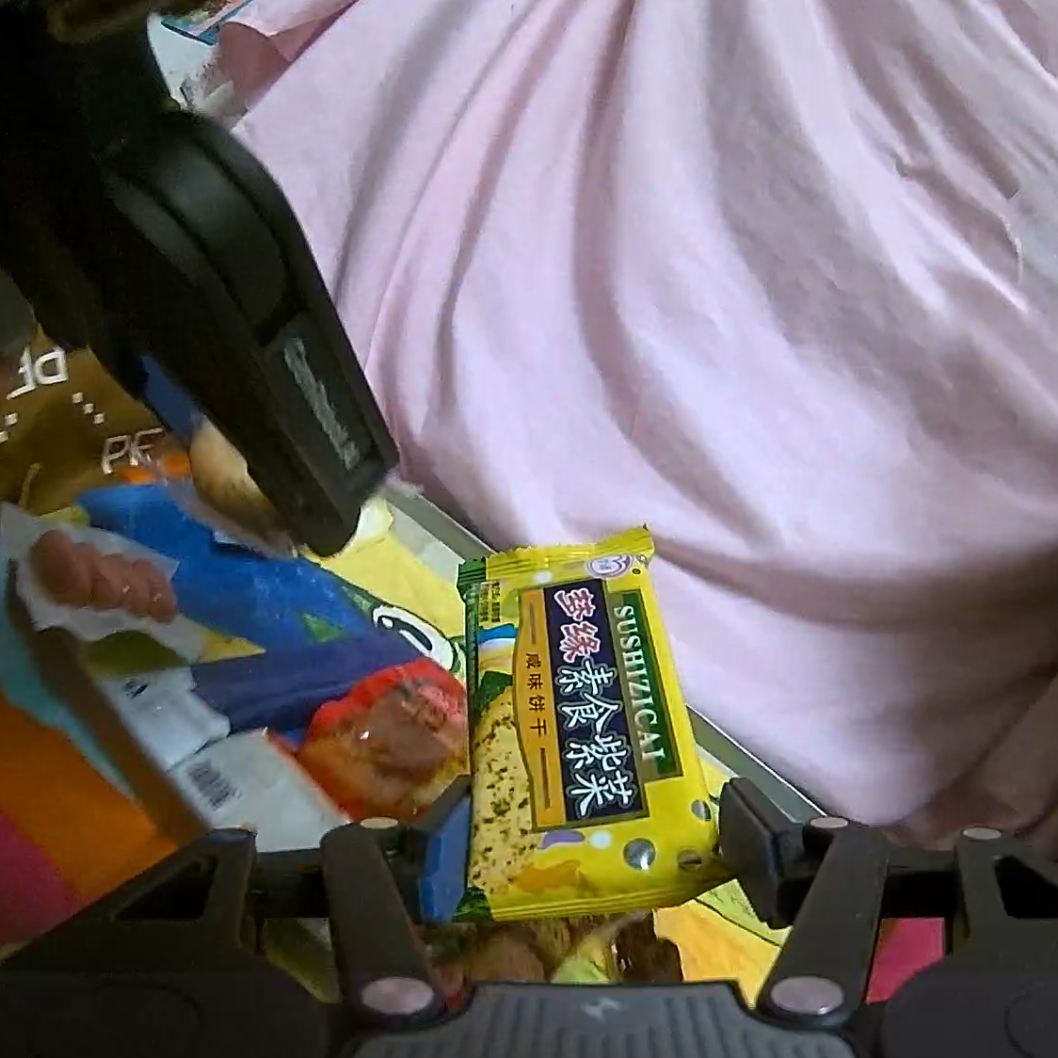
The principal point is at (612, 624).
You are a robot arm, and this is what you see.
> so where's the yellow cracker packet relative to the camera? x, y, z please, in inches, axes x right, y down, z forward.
-0.1, 1.4, 5.0
